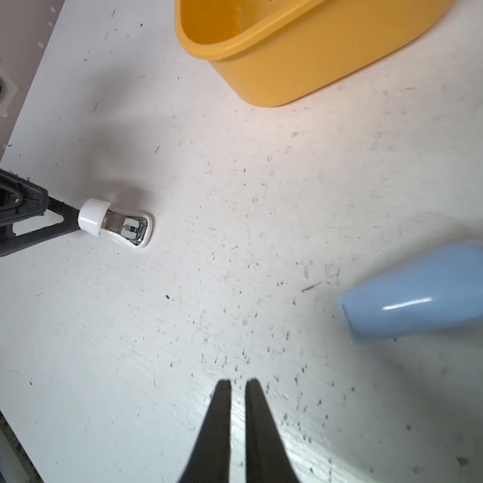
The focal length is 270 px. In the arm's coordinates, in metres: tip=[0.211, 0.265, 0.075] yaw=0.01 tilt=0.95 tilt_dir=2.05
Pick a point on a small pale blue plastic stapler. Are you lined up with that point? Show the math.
Small pale blue plastic stapler: at (428, 293)
Spot straight below the gripper: (298, 374)
Error right in the picture ~ 0.063 m
Error up in the picture ~ 0.029 m
Picture right, in the arm's axes = (cos(yaw), sin(yaw)) = (cos(0.01), sin(0.01)) = (1.000, 0.010)
Picture up, in the arm's axes = (-sin(yaw), cos(yaw)) = (-0.010, 1.000)
Move = error right * picture right + error up * picture up = 0.063 * (1.000, 0.010) + 0.029 * (-0.010, 1.000) = (0.063, 0.030) m
Target = tip + move = (0.211, 0.265) + (0.063, 0.030) = (0.274, 0.295) m
Distance to move = sqrt(0.063**2 + 0.030**2) = 0.070 m
Lined up (within 0.02 m)? 0.070 >= 0.02, so no
